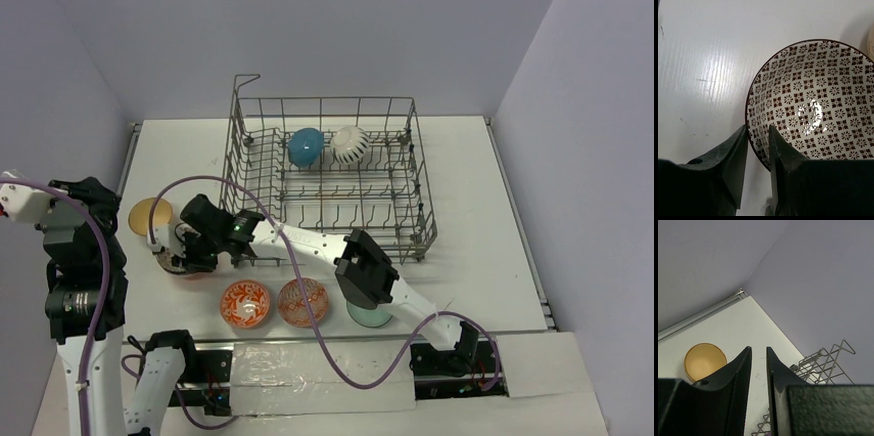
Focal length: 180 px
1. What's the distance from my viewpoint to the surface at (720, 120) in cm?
21.7
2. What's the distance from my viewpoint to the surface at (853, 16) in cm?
23.0
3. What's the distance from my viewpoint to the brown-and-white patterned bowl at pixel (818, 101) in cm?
18.8
